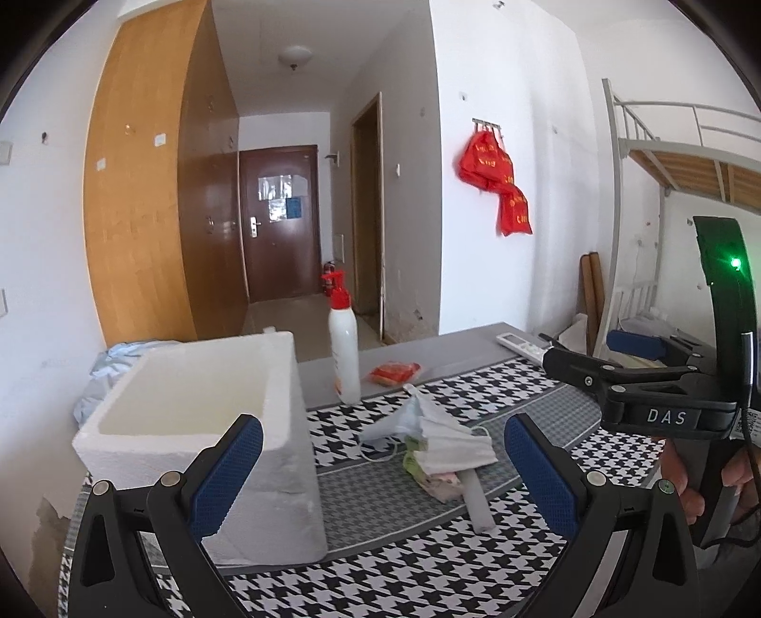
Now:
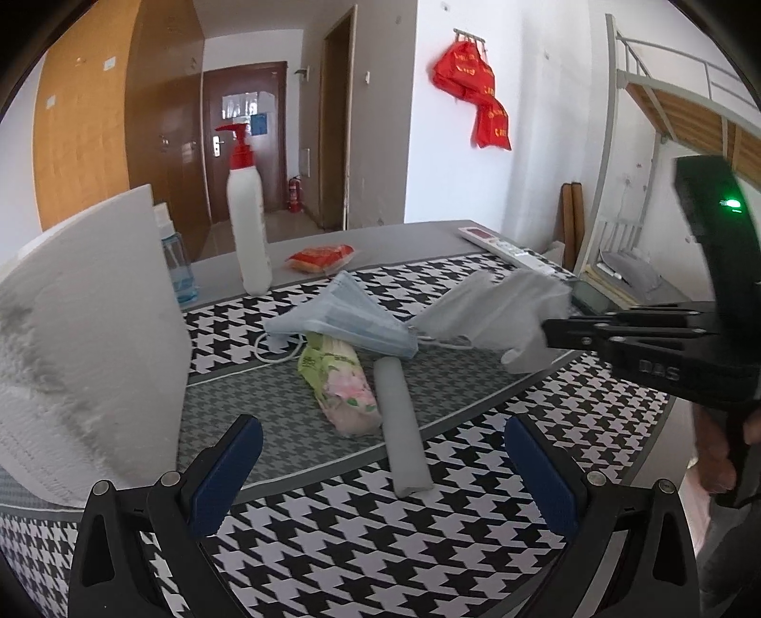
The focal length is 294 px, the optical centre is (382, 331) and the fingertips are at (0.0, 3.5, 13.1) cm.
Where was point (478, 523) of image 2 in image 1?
[522, 544]
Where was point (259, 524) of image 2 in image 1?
[393, 557]
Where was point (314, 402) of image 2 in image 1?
[415, 483]
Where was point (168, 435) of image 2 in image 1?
[312, 509]
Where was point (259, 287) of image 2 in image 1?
[354, 399]
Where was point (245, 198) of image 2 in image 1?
[347, 335]
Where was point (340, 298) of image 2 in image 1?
[419, 410]
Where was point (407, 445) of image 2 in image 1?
[478, 504]
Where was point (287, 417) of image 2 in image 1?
[399, 494]
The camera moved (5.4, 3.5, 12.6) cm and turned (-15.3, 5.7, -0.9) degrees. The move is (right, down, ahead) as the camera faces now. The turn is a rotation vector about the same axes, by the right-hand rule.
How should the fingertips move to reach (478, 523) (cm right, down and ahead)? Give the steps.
In image 1: (522, 544)
Lens distortion: too large to triangulate
Depth ≈ 13.6 cm
Right of the camera ≈ 5.5 cm
Down from the camera ≈ 11.1 cm
From the fingertips = (right, down, depth) − fingertips = (5.5, 11.1, 13.6) − (0.0, 3.5, 13.1) = (5.5, 7.6, 0.5) cm
Between the fingers? no
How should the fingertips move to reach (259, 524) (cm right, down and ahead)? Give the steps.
In image 1: (393, 557)
Lens distortion: too large to triangulate
Depth ≈ 13.0 cm
Right of the camera ≈ -7.0 cm
Down from the camera ≈ 11.0 cm
From the fingertips = (right, down, depth) − fingertips = (-7.0, 11.0, 13.0) − (0.0, 3.5, 13.1) = (-7.0, 7.5, -0.1) cm
Between the fingers? no
